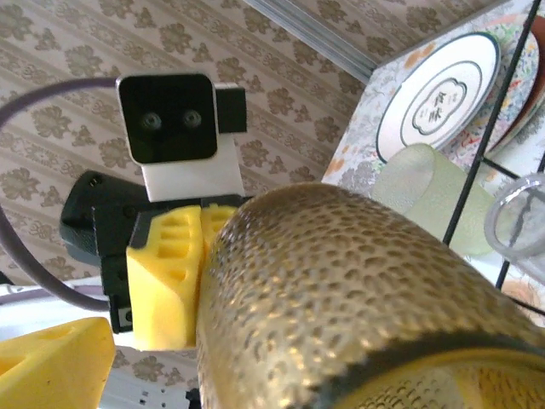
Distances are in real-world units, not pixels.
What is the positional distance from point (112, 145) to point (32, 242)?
25.9cm

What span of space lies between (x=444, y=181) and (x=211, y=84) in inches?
7.97

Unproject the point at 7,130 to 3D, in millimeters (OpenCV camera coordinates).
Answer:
(-532, -146, 653)

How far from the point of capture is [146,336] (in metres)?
0.103

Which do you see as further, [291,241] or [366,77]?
[366,77]

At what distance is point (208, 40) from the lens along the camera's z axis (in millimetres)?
744

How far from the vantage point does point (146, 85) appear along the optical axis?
145 millimetres

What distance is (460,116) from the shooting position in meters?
0.410

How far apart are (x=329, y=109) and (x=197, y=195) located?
73.2 centimetres

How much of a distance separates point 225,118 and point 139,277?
0.286 feet

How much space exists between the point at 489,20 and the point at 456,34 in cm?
6.4

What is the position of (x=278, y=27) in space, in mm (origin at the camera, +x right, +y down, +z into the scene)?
(9, -418, 784)

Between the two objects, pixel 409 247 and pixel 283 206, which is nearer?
pixel 409 247

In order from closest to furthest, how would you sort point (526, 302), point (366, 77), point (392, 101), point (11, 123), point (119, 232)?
point (119, 232), point (526, 302), point (392, 101), point (11, 123), point (366, 77)

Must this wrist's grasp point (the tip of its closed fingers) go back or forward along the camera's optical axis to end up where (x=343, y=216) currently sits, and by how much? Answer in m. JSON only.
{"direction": "back", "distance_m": 0.025}

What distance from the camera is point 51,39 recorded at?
66.0cm

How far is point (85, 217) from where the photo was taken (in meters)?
0.221

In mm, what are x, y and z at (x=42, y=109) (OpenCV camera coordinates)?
(-472, -192, 667)

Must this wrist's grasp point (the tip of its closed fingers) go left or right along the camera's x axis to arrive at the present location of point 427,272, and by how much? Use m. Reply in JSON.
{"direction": "right", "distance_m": 0.021}

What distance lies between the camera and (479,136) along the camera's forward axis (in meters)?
0.375

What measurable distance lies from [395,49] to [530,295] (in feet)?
2.085

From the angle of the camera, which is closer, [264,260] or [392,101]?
[264,260]

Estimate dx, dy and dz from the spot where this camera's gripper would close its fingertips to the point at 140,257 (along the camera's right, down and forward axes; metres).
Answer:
(-0.045, -0.018, 0.014)

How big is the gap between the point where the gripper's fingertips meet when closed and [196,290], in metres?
0.026

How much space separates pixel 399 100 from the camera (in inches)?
21.13

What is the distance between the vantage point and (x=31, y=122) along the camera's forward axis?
0.664m

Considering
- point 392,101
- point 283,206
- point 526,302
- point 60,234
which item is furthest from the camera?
point 392,101
